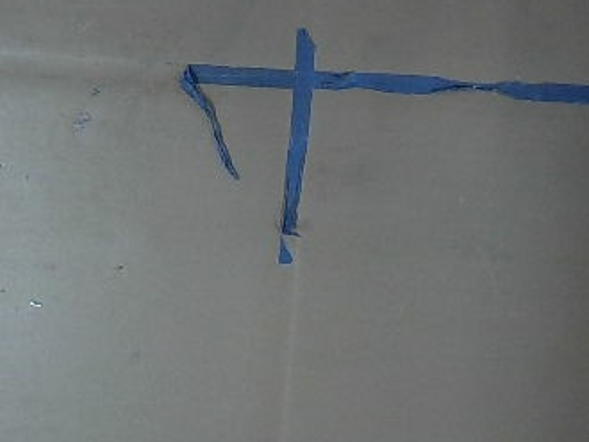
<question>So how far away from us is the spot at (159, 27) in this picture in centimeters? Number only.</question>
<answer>43.3</answer>
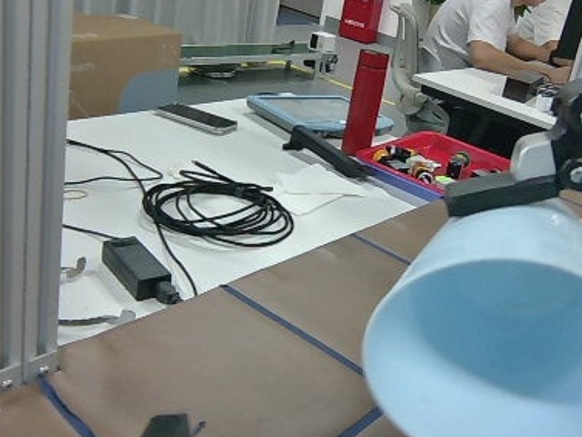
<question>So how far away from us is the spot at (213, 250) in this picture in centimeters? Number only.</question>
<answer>103.7</answer>
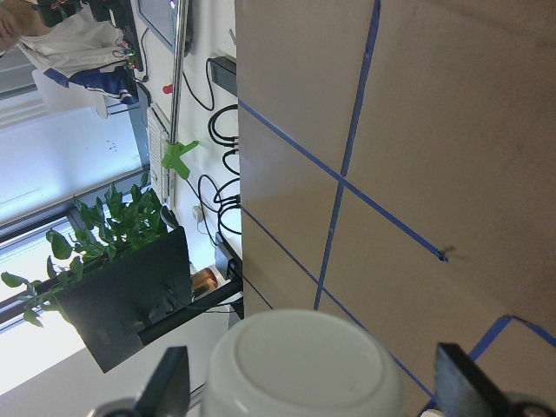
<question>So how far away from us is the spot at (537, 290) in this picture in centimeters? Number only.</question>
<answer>36.9</answer>
